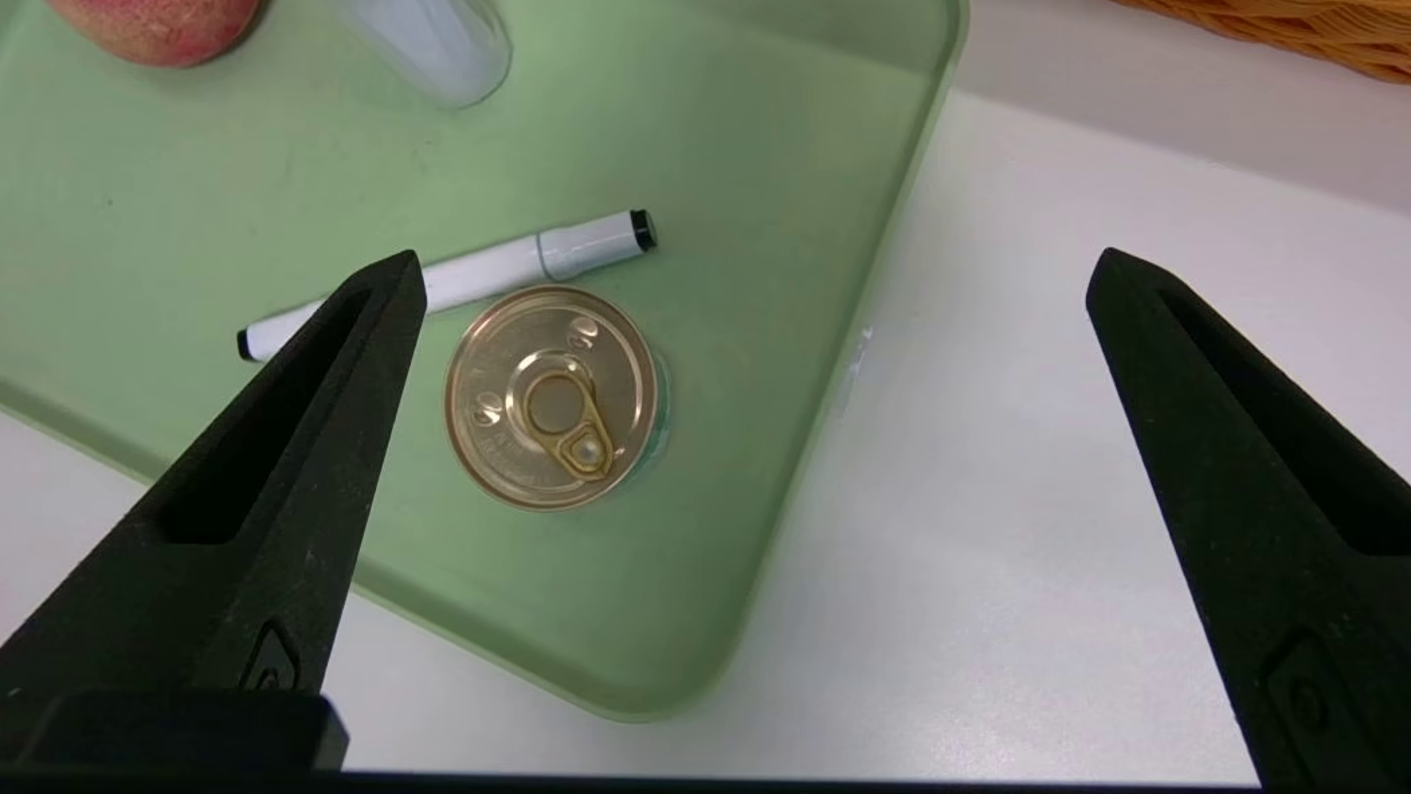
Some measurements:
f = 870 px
Before the grasp: does the can fit within a 1.1 in grip aperture? (yes/no) -> no
dist the can at pixel [549, 398] to the marker at pixel [483, 276]? -> roughly 2.2 in
What depth does the camera see the can at? -> roughly 10.2 in
How far off is the marker from whoever took this picture? -> roughly 11.4 in
